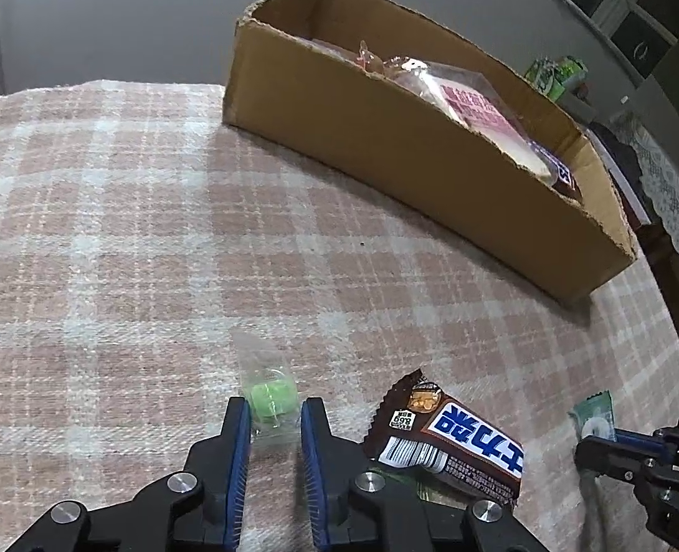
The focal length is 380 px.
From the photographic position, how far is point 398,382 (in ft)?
0.466

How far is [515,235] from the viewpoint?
0.196 m

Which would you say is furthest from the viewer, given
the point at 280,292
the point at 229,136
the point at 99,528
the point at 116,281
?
the point at 229,136

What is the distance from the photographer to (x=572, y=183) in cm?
25.1

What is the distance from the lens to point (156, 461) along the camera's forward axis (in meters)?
0.101

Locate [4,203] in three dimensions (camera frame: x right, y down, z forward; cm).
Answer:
(-14.4, -3.7, 11.8)

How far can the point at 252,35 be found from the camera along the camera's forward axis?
0.143 m

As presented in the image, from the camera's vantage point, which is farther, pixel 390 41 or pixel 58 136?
pixel 390 41

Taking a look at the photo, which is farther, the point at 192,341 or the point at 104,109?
the point at 104,109

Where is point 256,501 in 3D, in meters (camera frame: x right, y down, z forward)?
(-0.025, 0.073, 0.107)

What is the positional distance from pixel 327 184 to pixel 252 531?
0.522ft

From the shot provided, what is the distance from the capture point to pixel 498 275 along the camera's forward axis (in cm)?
21.4

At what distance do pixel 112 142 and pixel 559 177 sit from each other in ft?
0.935

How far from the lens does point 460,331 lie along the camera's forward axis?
179 mm

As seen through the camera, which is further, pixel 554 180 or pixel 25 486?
pixel 554 180

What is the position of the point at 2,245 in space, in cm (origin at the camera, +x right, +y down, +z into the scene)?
(-13.4, -1.7, 11.0)

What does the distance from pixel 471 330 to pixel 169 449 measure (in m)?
0.146

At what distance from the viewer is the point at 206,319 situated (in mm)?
133

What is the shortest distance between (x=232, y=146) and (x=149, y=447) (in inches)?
5.71

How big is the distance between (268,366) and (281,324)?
0.018m

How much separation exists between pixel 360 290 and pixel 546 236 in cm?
11.1

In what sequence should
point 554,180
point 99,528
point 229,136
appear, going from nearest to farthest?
point 99,528
point 229,136
point 554,180

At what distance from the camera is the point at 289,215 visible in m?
0.173
